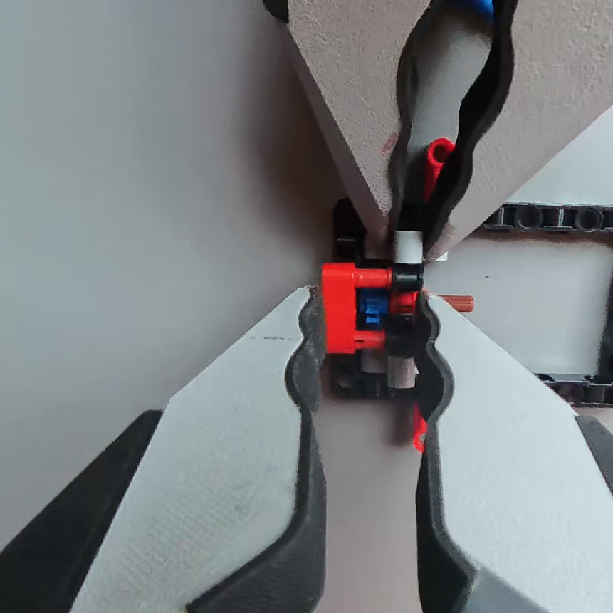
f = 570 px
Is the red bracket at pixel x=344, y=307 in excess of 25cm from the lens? No.
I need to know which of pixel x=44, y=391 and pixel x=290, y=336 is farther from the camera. Pixel x=44, y=391.
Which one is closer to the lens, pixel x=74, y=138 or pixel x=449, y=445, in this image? Pixel x=449, y=445.
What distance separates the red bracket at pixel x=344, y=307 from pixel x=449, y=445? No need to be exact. 7cm.
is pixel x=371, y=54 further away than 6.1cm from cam Yes.
